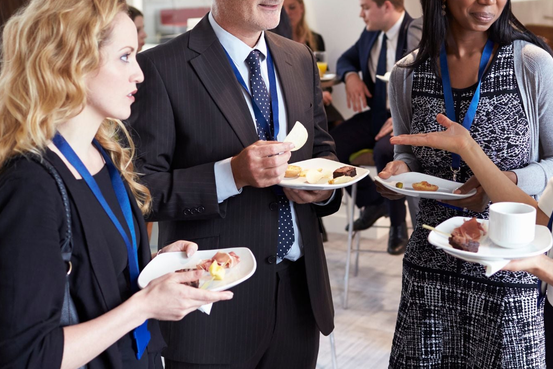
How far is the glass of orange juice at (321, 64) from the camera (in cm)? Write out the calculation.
Opposite edges: (317, 51), (323, 76)
True size ≈ 17.1 cm
Apparent size = √((323 − 317)² + (76 − 51)²) = 26 px
Focal length ≈ 740 px
Depth = focal length × true size ÷ apparent size = 740 × 17.1 ÷ 26 = 486.7 cm
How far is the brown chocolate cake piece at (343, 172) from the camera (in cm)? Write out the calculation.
Opposite edges: (332, 173), (356, 171)
True size ≈ 5.7 cm
Apparent size = √((356 − 332)² + (173 − 171)²) = 24 px
Depth = focal length × true size ÷ apparent size = 740 × 5.7 ÷ 24 = 175.8 cm
